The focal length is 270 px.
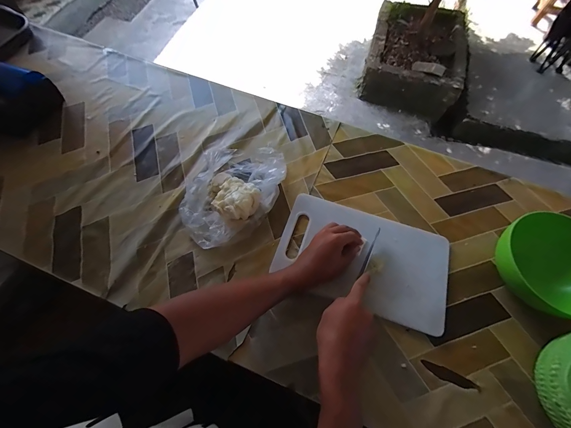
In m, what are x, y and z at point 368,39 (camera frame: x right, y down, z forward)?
(0.751, -1.573, 2.390)

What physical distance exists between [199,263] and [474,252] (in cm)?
55.7

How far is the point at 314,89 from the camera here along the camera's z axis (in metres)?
2.15

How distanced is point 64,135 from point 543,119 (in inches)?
108.50

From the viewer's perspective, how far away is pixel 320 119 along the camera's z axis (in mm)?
688

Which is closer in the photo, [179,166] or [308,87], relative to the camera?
[179,166]

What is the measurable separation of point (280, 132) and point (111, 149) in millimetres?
404

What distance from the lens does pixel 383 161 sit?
64.3 centimetres

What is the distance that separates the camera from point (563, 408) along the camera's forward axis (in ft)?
1.20

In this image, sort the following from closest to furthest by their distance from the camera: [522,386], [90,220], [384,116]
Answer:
[522,386] → [90,220] → [384,116]

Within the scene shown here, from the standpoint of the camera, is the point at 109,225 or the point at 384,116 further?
the point at 384,116

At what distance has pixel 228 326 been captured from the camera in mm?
382

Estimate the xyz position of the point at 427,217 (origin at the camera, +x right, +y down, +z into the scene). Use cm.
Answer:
(30.9, 0.7, 57.6)

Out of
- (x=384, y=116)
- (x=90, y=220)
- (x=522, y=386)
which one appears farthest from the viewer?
(x=384, y=116)

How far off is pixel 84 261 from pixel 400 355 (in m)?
0.60

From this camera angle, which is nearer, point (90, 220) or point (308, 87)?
point (90, 220)

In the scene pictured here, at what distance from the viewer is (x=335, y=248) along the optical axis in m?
0.47

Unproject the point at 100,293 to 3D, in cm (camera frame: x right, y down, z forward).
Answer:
(-33.6, 14.4, 48.2)

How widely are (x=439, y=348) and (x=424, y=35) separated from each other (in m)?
2.45

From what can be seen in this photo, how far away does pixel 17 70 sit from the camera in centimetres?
61.4

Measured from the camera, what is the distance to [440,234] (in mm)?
556

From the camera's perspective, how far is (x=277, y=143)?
0.65 meters

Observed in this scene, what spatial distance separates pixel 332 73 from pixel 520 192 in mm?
1955
